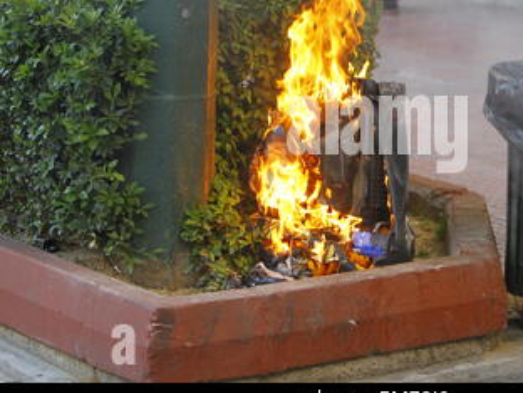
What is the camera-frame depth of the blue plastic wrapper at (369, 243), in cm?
630.5
